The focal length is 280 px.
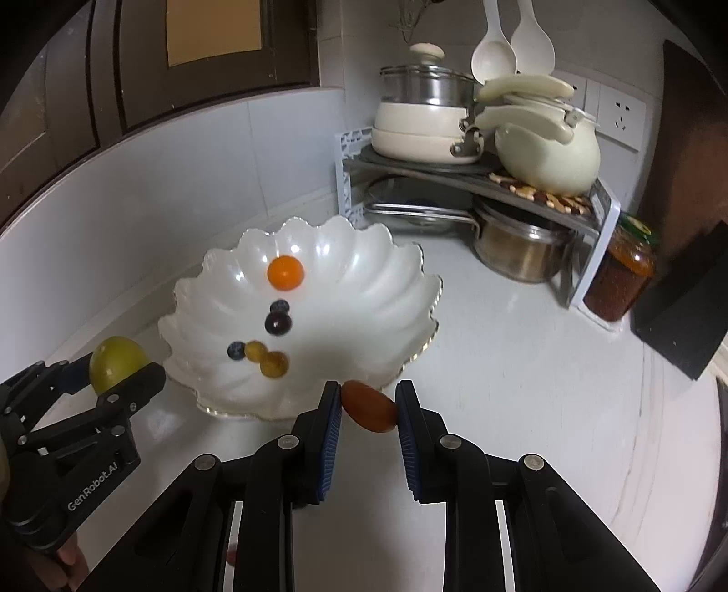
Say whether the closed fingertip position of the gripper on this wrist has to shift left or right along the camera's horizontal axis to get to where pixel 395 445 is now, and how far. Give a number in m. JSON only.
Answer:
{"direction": "right", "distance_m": 0.021}

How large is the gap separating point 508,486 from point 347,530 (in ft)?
0.52

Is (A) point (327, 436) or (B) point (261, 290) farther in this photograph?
(B) point (261, 290)

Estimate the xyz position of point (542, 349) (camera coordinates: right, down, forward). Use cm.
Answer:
(20.0, 4.2, 27.6)

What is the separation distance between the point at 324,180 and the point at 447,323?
0.34 metres

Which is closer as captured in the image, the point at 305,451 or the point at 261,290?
the point at 305,451

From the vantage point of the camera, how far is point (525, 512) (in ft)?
0.16

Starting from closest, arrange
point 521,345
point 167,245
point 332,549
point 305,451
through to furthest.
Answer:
point 305,451
point 332,549
point 521,345
point 167,245

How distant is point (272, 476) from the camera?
0.203ft

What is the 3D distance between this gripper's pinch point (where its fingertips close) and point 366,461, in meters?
0.11

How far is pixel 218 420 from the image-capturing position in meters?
0.23

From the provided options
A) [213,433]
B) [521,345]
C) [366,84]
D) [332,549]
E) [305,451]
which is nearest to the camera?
[305,451]

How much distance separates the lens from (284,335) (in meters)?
0.29

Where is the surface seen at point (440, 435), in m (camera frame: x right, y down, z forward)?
(0.023, 0.040, 0.083)

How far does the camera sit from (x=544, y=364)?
26.1 centimetres

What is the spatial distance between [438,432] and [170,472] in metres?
0.25

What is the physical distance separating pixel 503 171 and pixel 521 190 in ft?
0.24

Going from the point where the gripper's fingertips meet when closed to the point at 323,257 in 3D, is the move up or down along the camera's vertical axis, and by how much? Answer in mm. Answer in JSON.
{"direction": "up", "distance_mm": 109}

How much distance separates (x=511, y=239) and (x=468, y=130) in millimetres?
157

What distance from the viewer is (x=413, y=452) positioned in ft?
0.25

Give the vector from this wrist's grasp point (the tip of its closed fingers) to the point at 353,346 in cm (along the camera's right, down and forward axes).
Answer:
(-1.6, -0.3, 15.1)

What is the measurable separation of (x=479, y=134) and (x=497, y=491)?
42.0 centimetres

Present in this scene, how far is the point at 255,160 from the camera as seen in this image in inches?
13.63

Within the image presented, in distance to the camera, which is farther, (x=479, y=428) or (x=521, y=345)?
(x=521, y=345)

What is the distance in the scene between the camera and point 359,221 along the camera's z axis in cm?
48.4

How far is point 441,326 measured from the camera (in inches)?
12.02

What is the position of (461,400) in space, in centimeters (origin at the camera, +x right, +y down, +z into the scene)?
(8.6, 8.1, 24.0)
